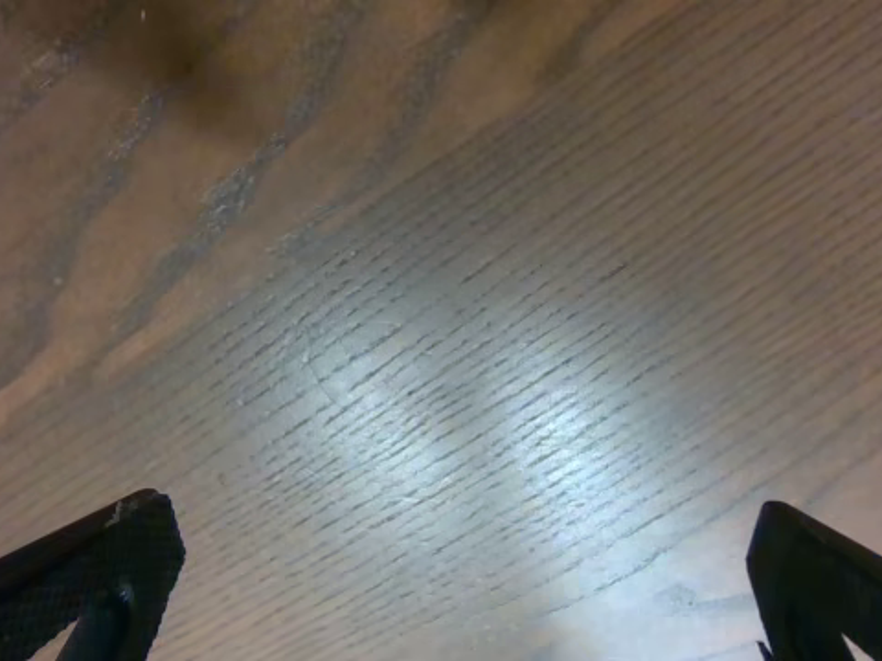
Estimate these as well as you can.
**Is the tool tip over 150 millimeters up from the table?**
No.

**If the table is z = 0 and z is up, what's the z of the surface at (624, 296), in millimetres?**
Approx. 0 millimeters.

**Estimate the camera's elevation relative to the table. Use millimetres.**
Approx. 151 millimeters.

